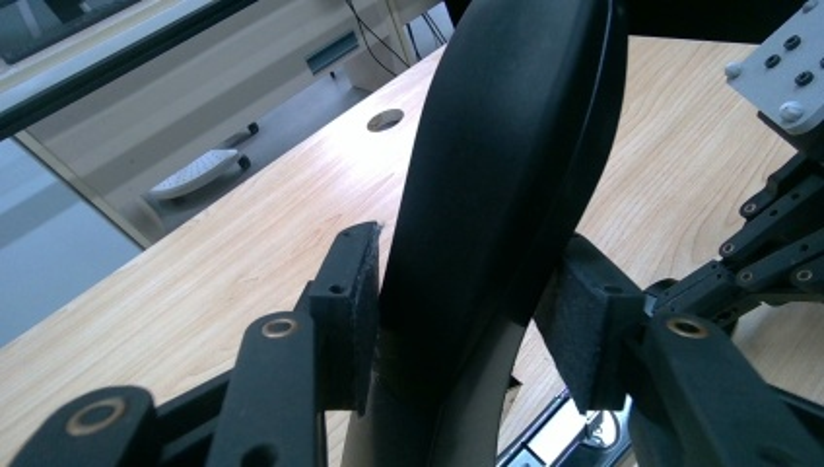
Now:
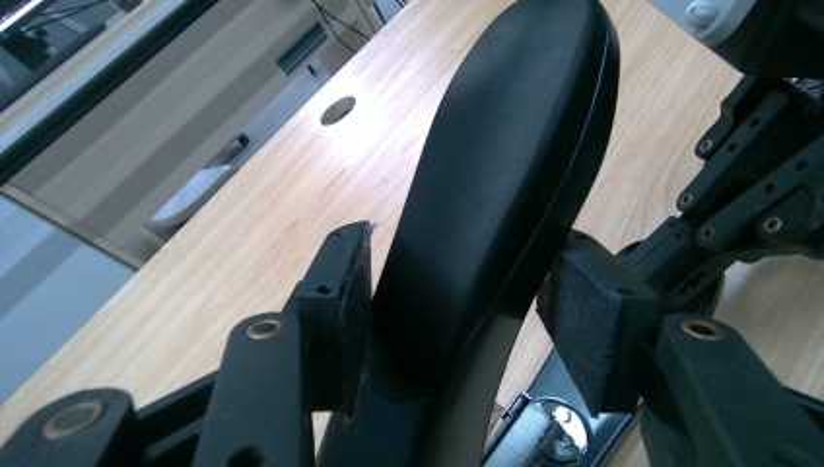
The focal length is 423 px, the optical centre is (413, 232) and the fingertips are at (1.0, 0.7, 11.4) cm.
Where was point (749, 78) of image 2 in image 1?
[797, 159]
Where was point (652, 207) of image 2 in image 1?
[680, 254]
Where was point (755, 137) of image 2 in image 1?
[794, 207]
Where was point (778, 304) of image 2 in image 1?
[786, 345]
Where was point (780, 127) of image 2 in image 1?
[815, 204]
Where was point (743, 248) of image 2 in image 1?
[776, 291]
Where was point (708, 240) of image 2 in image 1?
[746, 281]
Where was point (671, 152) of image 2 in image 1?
[700, 211]
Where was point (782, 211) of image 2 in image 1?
[813, 265]
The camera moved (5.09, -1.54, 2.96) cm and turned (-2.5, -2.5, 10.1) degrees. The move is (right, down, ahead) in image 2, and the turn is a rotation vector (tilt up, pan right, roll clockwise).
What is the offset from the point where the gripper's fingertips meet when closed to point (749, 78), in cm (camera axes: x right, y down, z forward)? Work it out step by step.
In image 1: (797, 159)
Lens distortion: small
Corrected for the turn = (797, 159) rotated by (2.5, 2.5, -10.1) degrees = (815, 65)
Disparity in x = 815 - 749 = 66 px
Pixels from centre = 815 - 413 = 402 px
Depth = (focal length * move right - pixels from centre * move ahead) / disparity = (423 * 5.09 - 402 * 2.96) / 66 = (2153.07 - 1189.92) / 66 = 963.15 / 66 = 14.6 cm
Right of the camera = (x - centre x) * depth / focal length = (749 - 413) * 14.6 / 423 = 11.6 cm
Down from the camera = (y - centre y) * depth / focal length = (78 - 232) * 14.6 / 423 = -5.3 cm
From the fingertips = (right, down, depth) - fingertips = (11.6, -5.3, 14.6) - (1.0, 0.7, 11.4) = (10.6, -6.0, 3.2) cm
Between the fingers? no
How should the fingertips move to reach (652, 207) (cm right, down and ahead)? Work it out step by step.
In image 1: (680, 254)
Lens distortion: small
Corrected for the turn = (680, 254) rotated by (2.5, 2.5, -10.1) degrees = (705, 186)
Disparity in x = 705 - 652 = 53 px
Pixels from centre = 705 - 413 = 292 px
Depth = (focal length * move right - pixels from centre * move ahead) / disparity = (423 * 5.09 - 292 * 2.96) / 53 = (2153.07 - 864.32) / 53 = 1288.75 / 53 = 24.3 cm
Right of the camera = (x - centre x) * depth / focal length = (652 - 413) * 24.3 / 423 = 13.7 cm
Down from the camera = (y - centre y) * depth / focal length = (207 - 232) * 24.3 / 423 = -1.4 cm
From the fingertips = (right, down, depth) - fingertips = (13.7, -1.4, 24.3) - (1.0, 0.7, 11.4) = (12.7, -2.1, 12.9) cm
Between the fingers? no
